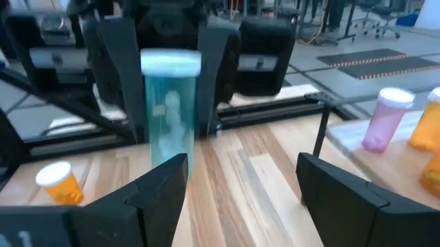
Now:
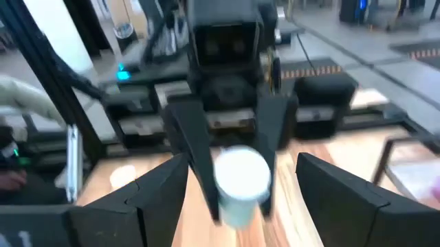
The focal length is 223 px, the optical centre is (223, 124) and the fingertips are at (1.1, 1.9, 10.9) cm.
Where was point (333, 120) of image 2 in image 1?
[276, 72]
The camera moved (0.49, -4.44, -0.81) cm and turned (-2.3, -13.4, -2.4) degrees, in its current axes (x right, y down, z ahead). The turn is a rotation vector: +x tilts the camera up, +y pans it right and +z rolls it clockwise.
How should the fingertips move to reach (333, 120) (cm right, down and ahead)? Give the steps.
In image 1: (276, 72)
Lens distortion: small
Without the rotation = (276, 72) rotated by (2.3, 13.4, 2.4) degrees = (339, 61)
Disparity in y = 61 − 120 = -59 px
Pixels from centre = 61 − 124 = -63 px
Depth = (focal length × move down − pixels from centre × move ahead) / disparity = (223 × (-4.44) − (-63) × (-0.81)) / (-59) = (-990.12 − 51.03) / (-59) = -1041.15 / (-59) = 17.6 cm
Right of the camera = (x − centre x) × depth / focal length = (333 − 223) × 17.6 / 223 = 8.7 cm
Down from the camera = (y − centre y) × depth / focal length = (120 − 124) × 17.6 / 223 = -0.3 cm
Offset = (right, down, depth) − fingertips = (8.7, -0.3, 17.6) − (1.1, 1.9, 10.9) = (7.6, -2.2, 6.7) cm
Is that point where the fingertips would close? no
